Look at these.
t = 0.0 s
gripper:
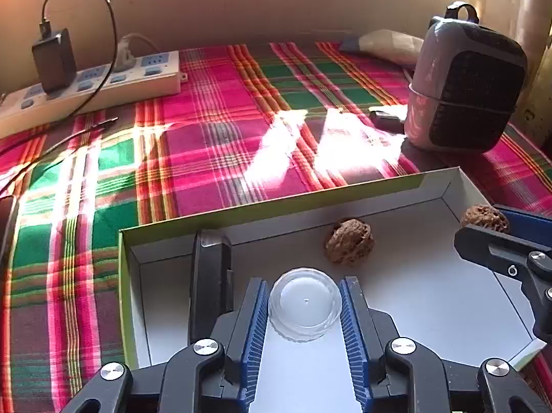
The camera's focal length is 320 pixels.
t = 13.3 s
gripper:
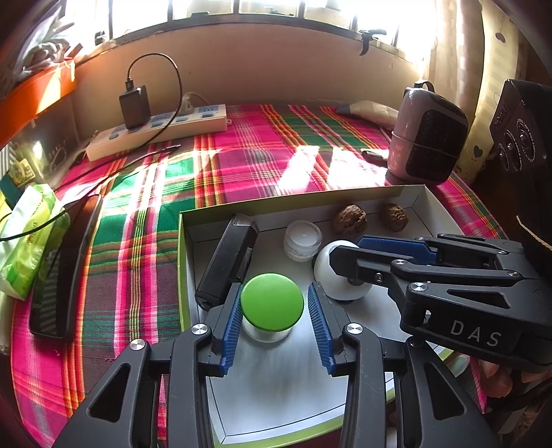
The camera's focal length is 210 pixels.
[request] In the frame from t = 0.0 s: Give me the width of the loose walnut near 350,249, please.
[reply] 2.6 centimeters
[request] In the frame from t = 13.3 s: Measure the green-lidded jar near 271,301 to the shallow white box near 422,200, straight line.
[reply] 19.9 centimeters
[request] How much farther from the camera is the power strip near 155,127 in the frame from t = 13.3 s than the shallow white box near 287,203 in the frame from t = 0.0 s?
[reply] 7.3 centimeters
